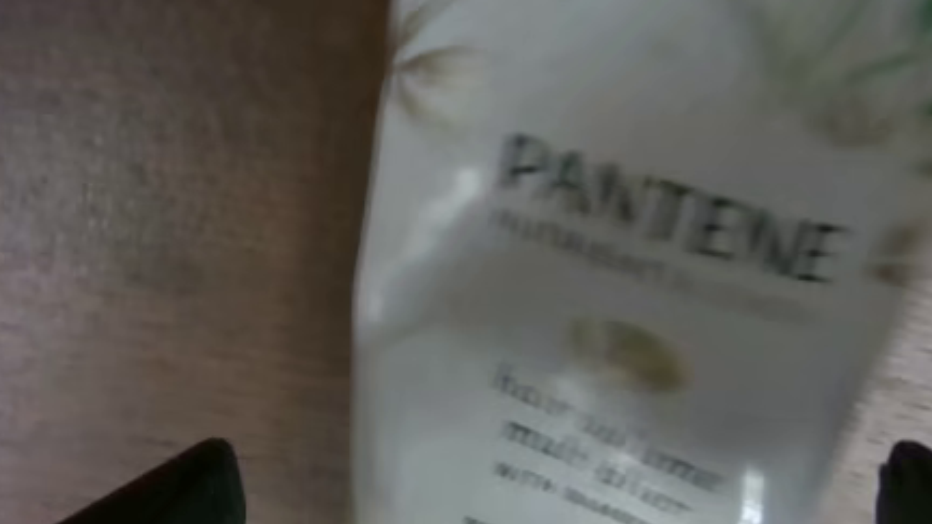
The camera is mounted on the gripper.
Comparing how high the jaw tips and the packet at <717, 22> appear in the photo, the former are lower.
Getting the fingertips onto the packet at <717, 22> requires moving 2 centimetres right, 6 centimetres up and 1 centimetre forward.
